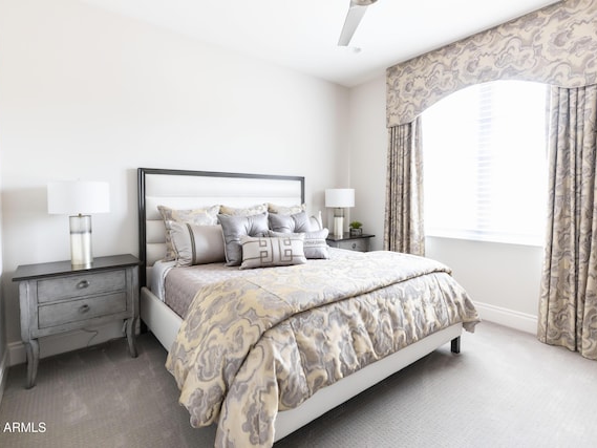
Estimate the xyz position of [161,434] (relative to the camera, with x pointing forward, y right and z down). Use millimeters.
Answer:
(1696, -711, 1092)

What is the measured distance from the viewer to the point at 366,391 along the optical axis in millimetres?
2078

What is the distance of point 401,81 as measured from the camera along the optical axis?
3.81m

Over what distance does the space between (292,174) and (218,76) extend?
1379 millimetres

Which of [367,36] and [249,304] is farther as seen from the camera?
[367,36]

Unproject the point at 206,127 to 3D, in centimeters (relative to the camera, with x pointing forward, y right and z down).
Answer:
(335, -95, -99)

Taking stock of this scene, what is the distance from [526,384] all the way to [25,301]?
3.32 metres

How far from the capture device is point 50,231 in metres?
2.60

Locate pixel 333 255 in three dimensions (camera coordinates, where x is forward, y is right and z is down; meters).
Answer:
(2.96, 0.32, 0.29)

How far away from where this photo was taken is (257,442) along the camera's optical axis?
127cm

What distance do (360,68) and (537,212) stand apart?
252cm

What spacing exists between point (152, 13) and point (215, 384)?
3.00 m

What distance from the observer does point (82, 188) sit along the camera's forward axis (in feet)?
7.61

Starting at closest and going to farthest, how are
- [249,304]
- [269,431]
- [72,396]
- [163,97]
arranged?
[269,431]
[249,304]
[72,396]
[163,97]

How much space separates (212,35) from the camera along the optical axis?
3.16m

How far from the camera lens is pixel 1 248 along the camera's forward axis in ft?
7.74

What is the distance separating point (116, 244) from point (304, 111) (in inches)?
105

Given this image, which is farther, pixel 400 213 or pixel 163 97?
pixel 400 213

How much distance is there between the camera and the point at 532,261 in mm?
2951

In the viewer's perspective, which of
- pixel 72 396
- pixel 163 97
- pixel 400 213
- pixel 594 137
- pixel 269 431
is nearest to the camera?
pixel 269 431

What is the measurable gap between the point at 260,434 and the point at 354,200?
3397 mm

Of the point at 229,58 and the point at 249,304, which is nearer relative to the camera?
the point at 249,304

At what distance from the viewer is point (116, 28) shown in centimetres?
282
